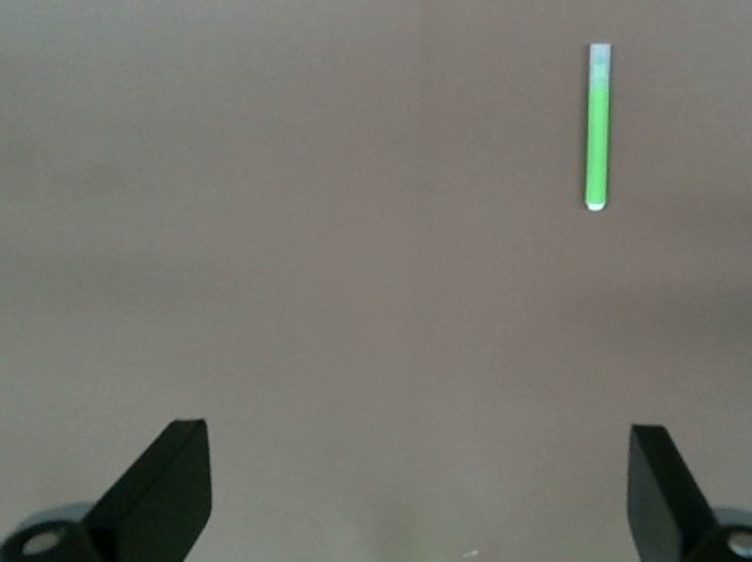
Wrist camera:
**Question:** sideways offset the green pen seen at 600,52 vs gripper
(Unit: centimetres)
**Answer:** That's 11.2 cm to the right.

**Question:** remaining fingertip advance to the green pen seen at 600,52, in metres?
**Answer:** That'd be 0.405 m.

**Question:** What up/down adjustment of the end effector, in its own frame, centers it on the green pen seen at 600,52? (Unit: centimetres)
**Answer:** Move the gripper 11.5 cm up.

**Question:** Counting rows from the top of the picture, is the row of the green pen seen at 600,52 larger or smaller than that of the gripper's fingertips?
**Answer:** The row number is smaller for the green pen seen at 600,52.

